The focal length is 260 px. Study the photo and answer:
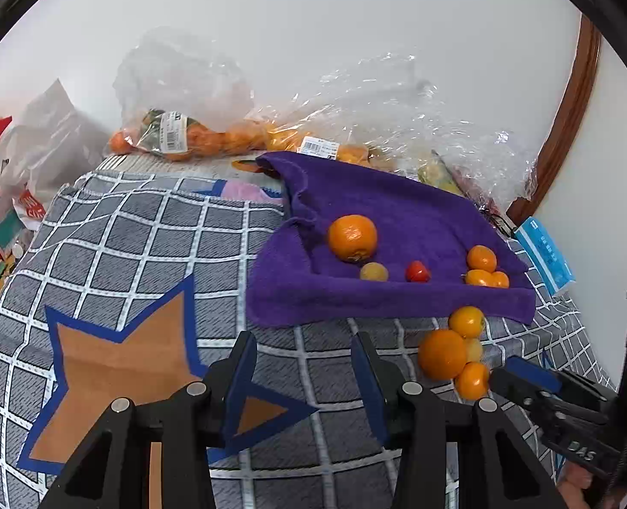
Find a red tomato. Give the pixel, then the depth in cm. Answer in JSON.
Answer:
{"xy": [418, 271], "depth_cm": 23.1}

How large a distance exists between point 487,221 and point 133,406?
1.542 ft

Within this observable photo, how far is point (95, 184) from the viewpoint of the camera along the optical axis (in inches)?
8.62

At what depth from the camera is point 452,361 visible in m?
0.16

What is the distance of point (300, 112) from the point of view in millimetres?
362

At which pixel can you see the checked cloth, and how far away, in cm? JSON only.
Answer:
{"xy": [136, 248], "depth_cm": 18.6}

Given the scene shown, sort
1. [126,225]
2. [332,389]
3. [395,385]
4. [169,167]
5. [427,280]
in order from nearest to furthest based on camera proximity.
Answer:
1. [395,385]
2. [332,389]
3. [126,225]
4. [427,280]
5. [169,167]

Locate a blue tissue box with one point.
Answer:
[544,261]

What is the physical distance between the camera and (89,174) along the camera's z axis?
0.22 metres

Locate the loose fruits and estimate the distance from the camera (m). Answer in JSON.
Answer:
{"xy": [442, 353], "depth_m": 0.167}

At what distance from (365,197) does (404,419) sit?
30.9cm

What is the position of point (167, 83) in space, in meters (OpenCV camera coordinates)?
(-0.146, -0.180, 0.199)

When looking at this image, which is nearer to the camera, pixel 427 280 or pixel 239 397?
pixel 239 397

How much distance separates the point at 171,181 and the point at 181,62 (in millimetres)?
133

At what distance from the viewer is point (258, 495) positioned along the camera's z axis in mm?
90

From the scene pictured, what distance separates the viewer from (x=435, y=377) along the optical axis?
0.17 metres

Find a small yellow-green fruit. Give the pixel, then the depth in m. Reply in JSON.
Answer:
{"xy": [373, 271], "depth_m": 0.212}

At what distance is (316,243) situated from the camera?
24.7 centimetres

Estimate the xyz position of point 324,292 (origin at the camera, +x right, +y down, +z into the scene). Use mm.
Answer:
(7, 25, 172)

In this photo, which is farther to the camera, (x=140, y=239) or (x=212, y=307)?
(x=140, y=239)

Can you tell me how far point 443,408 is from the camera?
63 millimetres

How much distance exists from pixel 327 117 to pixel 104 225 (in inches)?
13.20

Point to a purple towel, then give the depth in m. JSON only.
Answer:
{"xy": [398, 300], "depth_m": 0.195}
